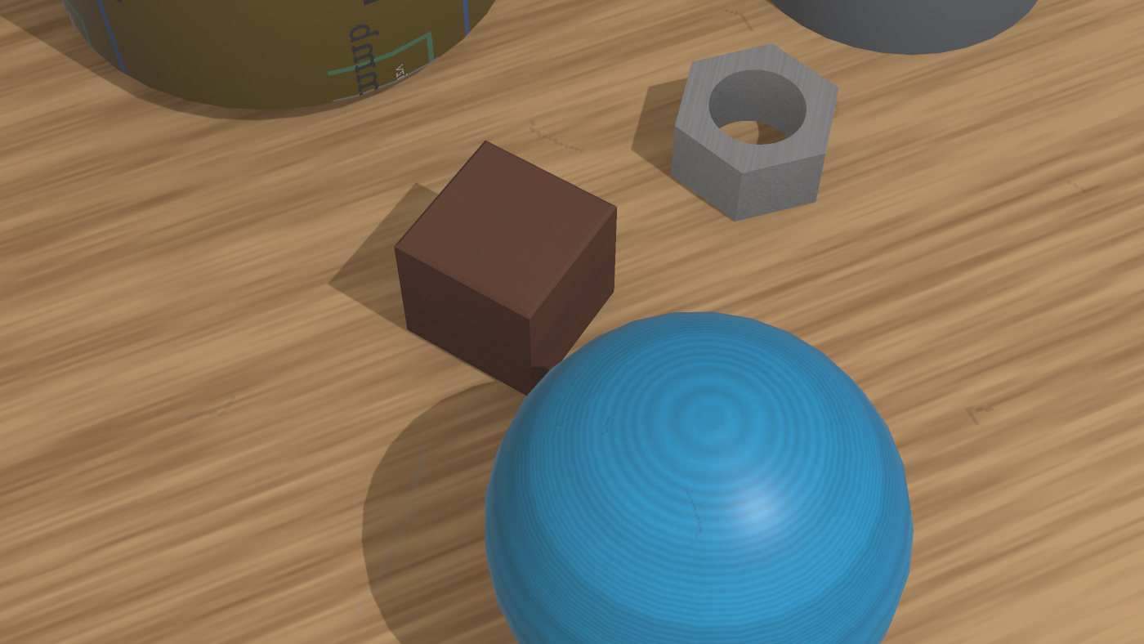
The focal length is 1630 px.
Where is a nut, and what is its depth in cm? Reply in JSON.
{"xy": [757, 98], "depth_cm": 28.8}
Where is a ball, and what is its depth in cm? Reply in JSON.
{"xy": [698, 494], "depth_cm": 19.1}
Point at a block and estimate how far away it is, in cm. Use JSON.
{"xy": [507, 266], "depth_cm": 24.6}
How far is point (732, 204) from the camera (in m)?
0.278
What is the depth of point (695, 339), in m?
0.204
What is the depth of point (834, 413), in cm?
20.1
